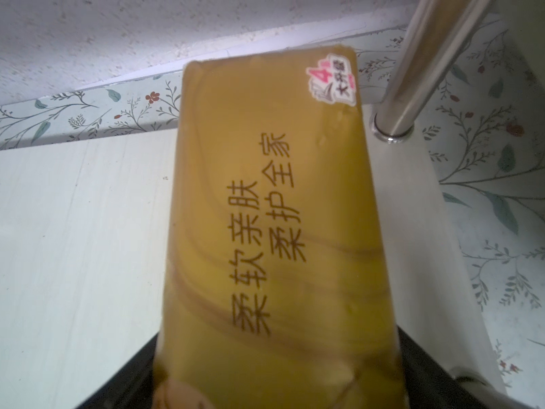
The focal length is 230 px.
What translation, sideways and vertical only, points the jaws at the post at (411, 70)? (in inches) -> 2.8 inches right; 3.6 inches up.
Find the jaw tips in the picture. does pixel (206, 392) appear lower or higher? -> Lower.
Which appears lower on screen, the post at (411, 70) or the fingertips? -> The fingertips.
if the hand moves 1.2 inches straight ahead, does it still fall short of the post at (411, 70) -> Yes.
